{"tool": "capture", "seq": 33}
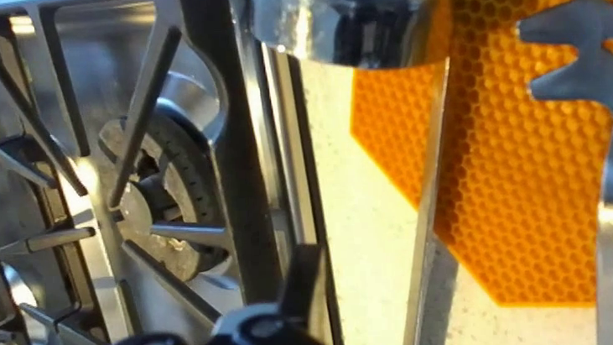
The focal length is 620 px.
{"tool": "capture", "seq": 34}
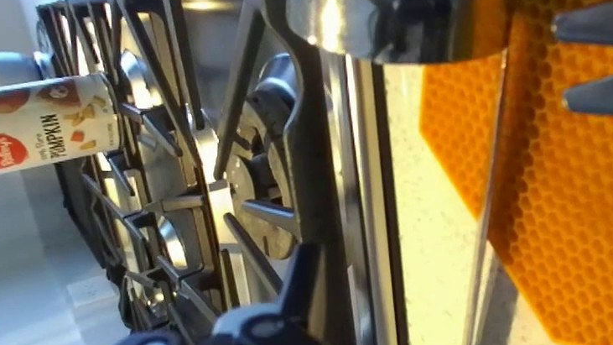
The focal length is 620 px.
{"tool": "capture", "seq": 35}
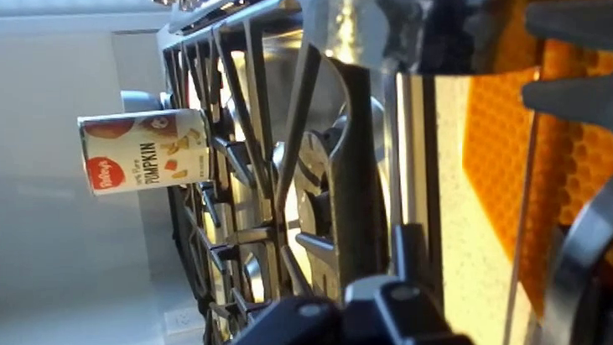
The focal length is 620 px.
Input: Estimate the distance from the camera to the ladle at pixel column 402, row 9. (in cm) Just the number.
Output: 15
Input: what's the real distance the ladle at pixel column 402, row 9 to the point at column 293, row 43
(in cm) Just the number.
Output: 25
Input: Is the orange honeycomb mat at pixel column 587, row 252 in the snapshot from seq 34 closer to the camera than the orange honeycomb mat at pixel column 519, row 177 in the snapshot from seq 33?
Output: Yes
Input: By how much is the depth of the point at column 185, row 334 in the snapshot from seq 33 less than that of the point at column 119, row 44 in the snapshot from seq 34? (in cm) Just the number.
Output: 8
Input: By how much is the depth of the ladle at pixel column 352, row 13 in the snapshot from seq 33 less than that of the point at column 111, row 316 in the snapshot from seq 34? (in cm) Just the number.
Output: 100
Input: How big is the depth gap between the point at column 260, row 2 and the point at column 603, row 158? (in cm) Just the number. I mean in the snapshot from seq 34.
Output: 9
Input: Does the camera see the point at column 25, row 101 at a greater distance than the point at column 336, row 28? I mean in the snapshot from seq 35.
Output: Yes
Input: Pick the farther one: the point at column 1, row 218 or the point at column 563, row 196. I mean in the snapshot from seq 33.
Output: point at column 1, row 218
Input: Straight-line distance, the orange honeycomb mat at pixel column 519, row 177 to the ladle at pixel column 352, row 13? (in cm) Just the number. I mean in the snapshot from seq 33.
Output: 9
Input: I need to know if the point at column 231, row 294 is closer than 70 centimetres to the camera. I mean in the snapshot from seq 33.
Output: Yes
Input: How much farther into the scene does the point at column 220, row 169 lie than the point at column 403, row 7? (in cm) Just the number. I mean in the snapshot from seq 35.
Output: 48
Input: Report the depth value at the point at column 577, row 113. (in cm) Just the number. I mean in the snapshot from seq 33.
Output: 20
